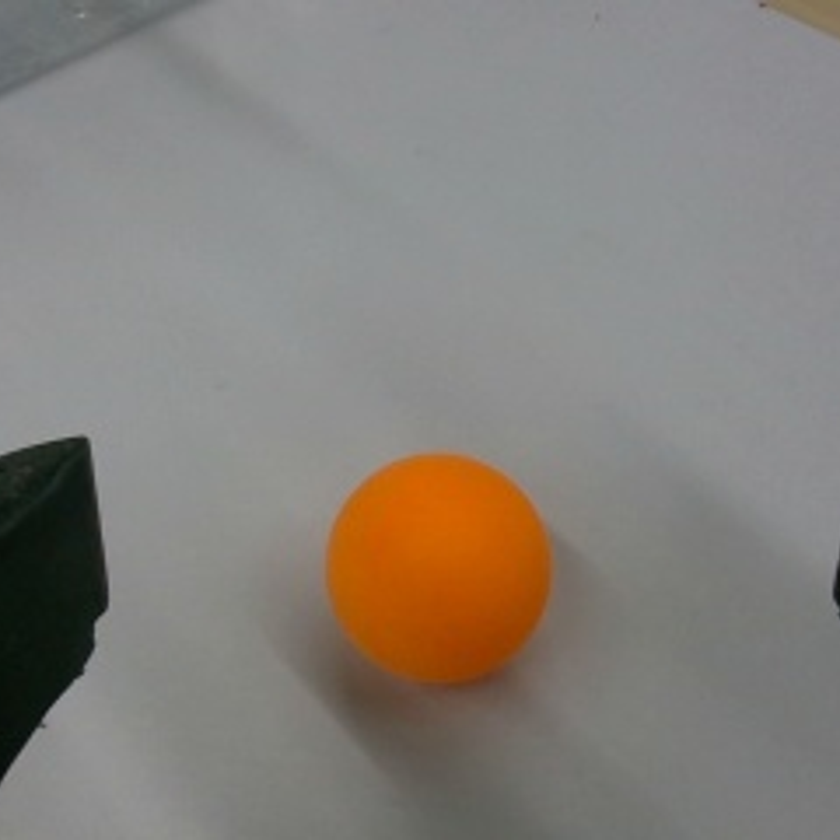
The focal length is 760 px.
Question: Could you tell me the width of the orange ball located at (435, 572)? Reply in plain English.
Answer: It's about 37 millimeters across.

